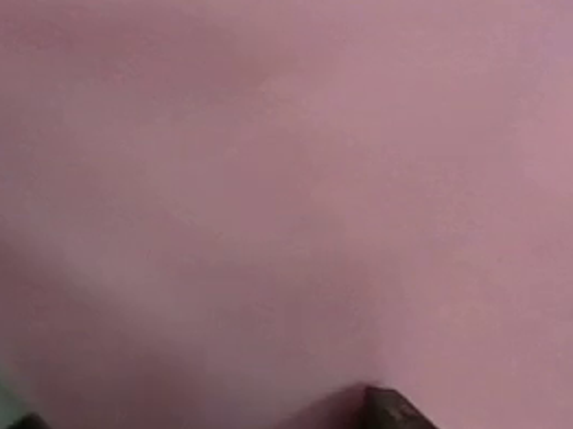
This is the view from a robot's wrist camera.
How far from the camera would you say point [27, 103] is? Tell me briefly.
Its depth is about 131 millimeters.
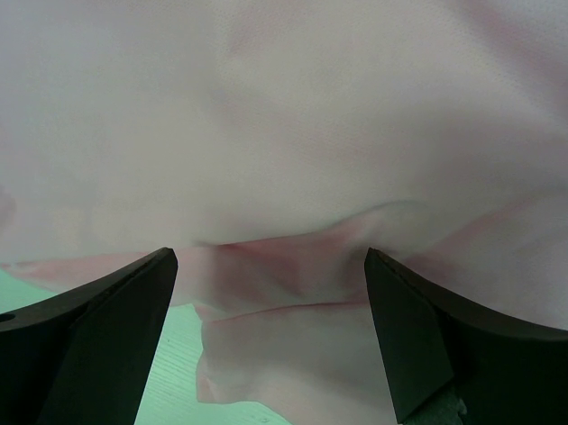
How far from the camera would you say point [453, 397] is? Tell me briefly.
Its depth is about 73 millimeters.
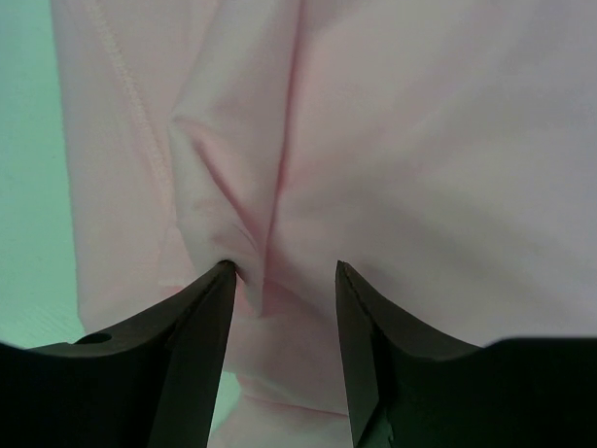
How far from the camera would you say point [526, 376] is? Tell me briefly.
Its depth is about 32 millimeters.
